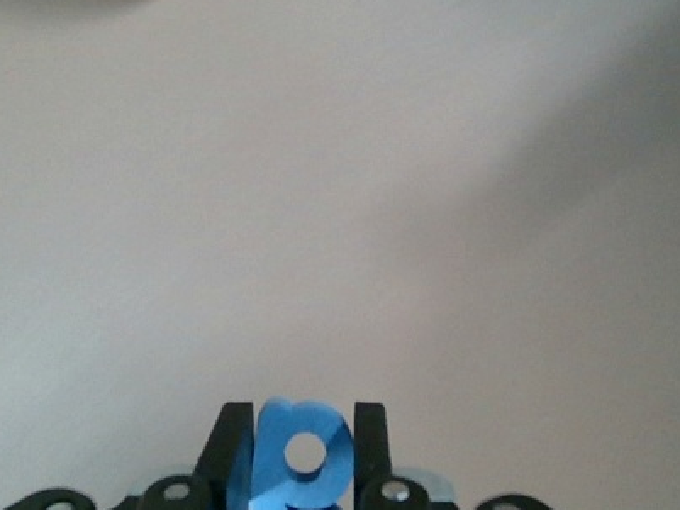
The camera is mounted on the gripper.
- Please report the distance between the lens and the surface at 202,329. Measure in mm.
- The camera is 311 mm from the surface at 202,329.
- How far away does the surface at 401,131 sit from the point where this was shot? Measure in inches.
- About 11.6 in from the camera.
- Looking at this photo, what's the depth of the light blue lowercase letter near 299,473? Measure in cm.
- Somewhere near 15.7 cm.
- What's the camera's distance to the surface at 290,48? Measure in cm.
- Its depth is about 29.1 cm.
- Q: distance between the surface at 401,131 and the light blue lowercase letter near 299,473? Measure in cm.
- Approximately 17.9 cm.
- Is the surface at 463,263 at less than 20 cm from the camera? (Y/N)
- N
